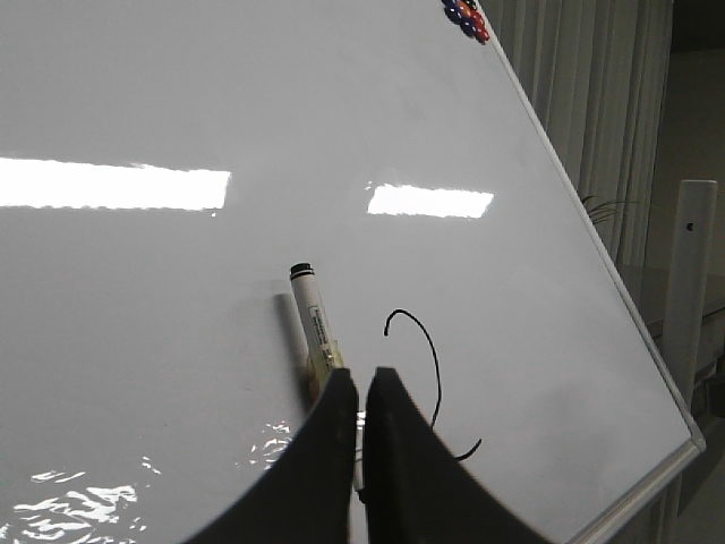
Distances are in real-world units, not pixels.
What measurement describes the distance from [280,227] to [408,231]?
12.6 centimetres

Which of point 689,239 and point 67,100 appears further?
point 689,239

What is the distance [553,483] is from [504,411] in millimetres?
67

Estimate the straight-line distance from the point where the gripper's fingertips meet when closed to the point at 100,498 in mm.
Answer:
176

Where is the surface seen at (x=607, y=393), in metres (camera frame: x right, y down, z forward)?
(0.241, 0.142, 0.555)

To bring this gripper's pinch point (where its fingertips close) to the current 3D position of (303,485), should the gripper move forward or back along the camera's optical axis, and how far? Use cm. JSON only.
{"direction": "back", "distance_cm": 4.4}

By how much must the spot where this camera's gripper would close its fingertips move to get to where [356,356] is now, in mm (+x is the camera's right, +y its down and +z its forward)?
(-4, 35, 240)

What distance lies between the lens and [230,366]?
0.30m

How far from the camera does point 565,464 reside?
0.46 meters

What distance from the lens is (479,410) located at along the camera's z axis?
413 millimetres

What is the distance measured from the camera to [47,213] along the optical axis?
0.883 feet

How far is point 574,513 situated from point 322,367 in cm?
26.3

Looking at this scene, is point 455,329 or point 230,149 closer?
point 230,149

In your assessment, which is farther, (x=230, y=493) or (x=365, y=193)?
(x=365, y=193)

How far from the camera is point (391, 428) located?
0.09 m

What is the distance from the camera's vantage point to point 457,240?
0.49m

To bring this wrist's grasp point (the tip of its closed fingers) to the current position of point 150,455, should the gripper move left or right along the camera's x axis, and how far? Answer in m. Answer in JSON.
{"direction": "left", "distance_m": 0.096}

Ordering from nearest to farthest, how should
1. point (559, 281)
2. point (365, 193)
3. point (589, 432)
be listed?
point (365, 193) → point (589, 432) → point (559, 281)

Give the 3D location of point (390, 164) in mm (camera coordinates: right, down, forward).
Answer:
(23, -72, 474)

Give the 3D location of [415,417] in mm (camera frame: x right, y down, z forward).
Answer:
(9, 28, 93)

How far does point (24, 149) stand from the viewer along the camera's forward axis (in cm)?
27.5

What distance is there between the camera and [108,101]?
0.32m

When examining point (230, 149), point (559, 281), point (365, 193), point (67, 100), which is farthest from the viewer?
point (559, 281)

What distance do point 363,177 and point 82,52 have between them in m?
0.21

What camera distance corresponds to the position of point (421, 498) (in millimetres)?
70

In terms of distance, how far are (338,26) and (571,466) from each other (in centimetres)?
42.8
